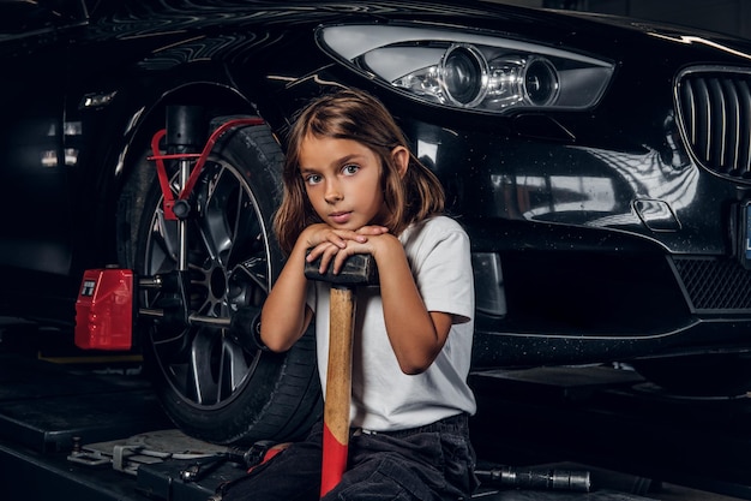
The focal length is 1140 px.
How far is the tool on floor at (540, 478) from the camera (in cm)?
211.1
